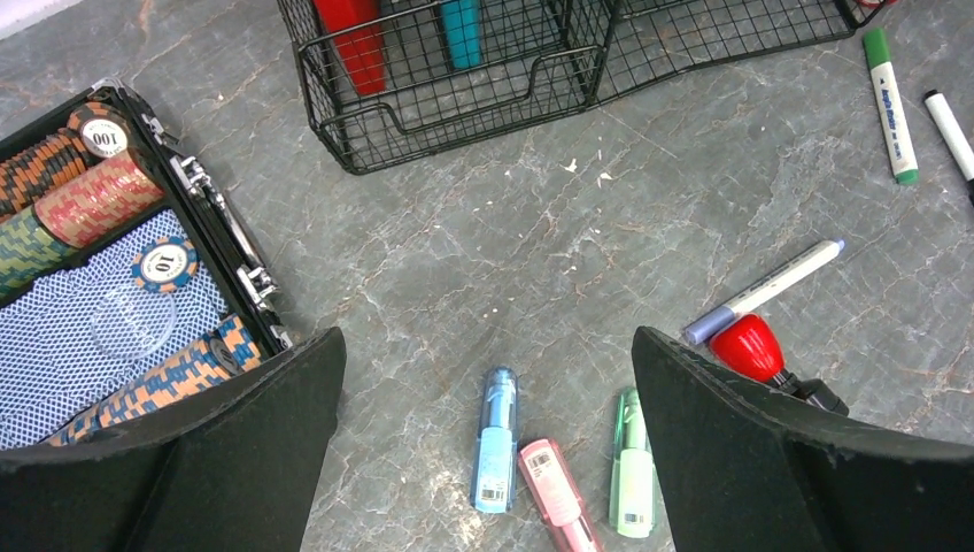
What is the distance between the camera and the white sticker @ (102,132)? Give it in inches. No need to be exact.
Approx. 14 in.

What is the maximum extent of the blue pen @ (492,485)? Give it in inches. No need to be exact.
Approx. 3 in.

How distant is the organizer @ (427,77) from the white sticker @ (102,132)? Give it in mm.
Approx. 234 mm.

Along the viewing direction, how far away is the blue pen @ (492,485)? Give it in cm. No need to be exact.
Approx. 29 cm.

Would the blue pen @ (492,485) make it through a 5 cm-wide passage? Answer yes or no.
Yes.

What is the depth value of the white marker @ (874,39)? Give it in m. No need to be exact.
Approx. 0.37 m.

